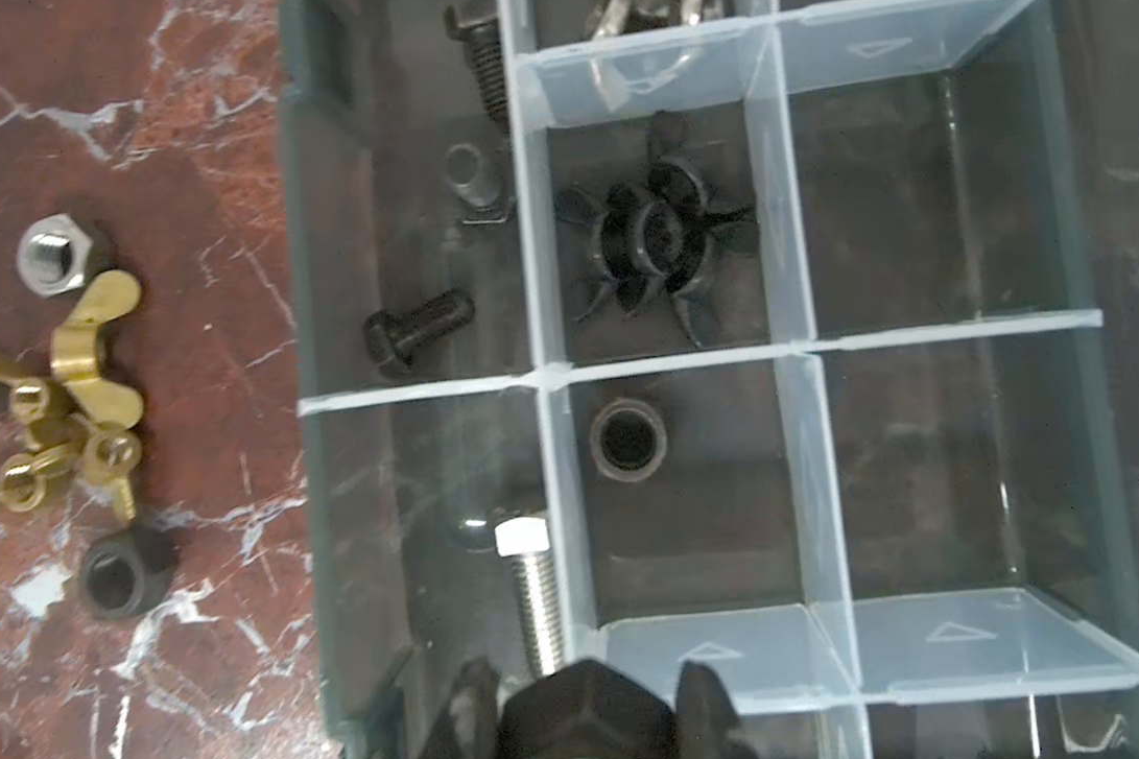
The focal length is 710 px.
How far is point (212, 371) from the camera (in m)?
0.236
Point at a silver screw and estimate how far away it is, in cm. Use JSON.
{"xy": [523, 534], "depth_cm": 19.6}
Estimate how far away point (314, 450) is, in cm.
18.2
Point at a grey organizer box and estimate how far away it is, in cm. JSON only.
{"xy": [871, 542], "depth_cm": 21.2}
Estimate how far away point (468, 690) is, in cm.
8.7
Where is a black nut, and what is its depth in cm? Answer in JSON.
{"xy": [126, 568], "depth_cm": 22.7}
